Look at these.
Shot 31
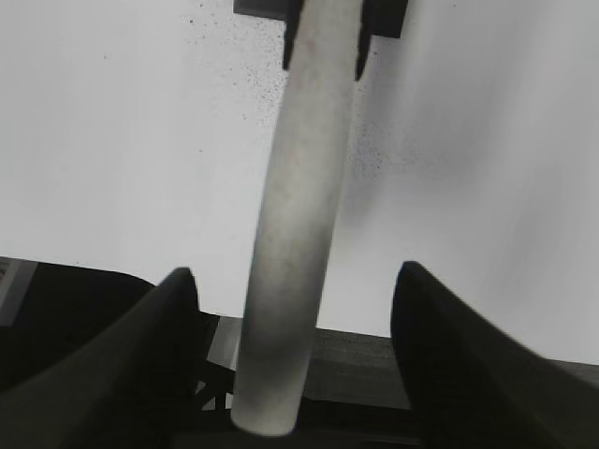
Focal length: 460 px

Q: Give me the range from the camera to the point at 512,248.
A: 0.273 m
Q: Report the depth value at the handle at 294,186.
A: 0.097 m
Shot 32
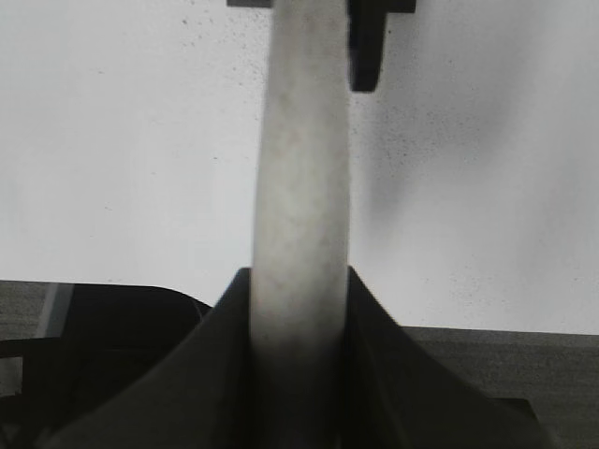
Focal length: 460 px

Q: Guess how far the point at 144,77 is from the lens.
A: 0.218 m
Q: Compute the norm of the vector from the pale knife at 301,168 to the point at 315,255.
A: 0.014 m
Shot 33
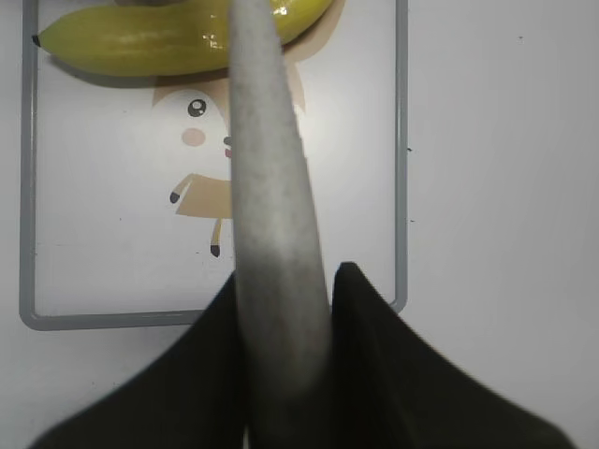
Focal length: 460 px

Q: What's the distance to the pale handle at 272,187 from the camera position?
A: 0.088 m
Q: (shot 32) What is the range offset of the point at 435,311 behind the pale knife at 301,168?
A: 0.222 m
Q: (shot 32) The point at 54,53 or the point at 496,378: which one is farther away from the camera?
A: the point at 496,378
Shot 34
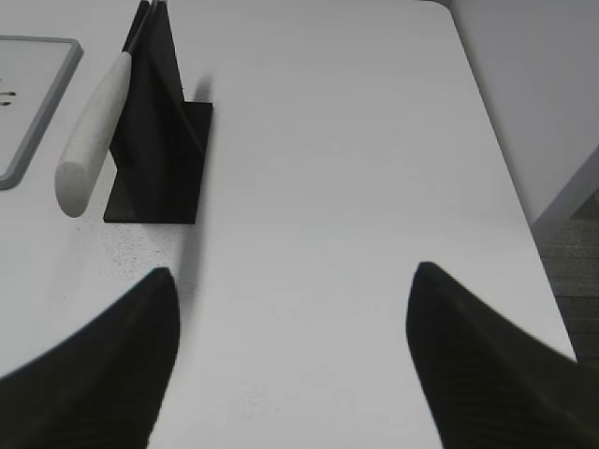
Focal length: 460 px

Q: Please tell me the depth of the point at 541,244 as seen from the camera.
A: 0.435 m
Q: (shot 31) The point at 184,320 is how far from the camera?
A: 0.105 m
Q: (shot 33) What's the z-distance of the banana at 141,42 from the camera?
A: 0.242 m
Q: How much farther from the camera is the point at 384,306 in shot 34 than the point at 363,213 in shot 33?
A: 0.083 m
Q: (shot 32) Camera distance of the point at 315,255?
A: 0.074 m
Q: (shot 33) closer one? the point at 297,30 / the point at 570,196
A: the point at 297,30
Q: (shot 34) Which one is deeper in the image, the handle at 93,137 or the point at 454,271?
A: the point at 454,271
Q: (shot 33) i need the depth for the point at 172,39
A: 0.243 m
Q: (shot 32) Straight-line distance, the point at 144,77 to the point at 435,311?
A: 0.218 m
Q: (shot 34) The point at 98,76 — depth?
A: 0.520 m
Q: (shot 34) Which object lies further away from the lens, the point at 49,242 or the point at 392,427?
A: the point at 49,242
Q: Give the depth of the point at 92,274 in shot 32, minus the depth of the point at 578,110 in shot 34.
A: -0.081 m
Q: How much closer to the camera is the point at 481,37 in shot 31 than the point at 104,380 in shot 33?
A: 0.054 m
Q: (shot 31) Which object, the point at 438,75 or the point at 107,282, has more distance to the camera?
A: the point at 107,282
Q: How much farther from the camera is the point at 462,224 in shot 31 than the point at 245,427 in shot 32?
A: 0.179 m
